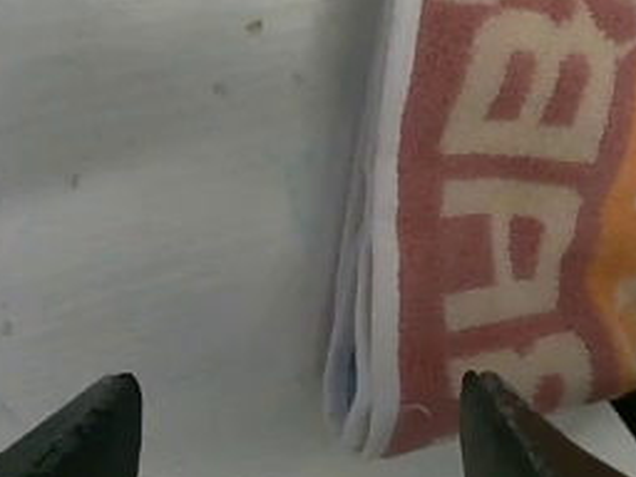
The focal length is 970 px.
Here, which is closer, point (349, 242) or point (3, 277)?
point (3, 277)

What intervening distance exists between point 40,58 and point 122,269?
5.1 cm

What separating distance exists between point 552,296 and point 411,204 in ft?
0.164

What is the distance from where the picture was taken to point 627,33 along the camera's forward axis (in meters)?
0.220

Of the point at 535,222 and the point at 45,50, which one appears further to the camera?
the point at 535,222

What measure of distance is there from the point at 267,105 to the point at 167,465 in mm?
96

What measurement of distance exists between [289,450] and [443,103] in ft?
0.346

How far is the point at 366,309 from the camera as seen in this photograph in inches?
8.95

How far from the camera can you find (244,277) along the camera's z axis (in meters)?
0.231

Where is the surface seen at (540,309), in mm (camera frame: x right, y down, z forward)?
(56, 18, 243)

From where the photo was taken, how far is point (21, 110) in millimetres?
194

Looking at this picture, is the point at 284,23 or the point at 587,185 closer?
the point at 284,23

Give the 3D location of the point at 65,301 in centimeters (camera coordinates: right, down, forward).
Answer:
(-5.5, 1.4, 21.5)

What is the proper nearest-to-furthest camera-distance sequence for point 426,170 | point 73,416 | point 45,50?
point 73,416, point 45,50, point 426,170

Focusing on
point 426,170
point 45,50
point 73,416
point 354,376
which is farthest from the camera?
point 354,376

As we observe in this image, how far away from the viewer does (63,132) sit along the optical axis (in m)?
0.199

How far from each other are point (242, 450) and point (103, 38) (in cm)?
11.4

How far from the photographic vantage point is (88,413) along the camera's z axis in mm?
123

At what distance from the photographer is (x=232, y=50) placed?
0.206 meters

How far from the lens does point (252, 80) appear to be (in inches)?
8.29

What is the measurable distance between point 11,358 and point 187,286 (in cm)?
4.2

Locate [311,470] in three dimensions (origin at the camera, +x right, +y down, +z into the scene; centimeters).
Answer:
(-0.2, 6.4, 26.7)

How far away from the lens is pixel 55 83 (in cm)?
19.4
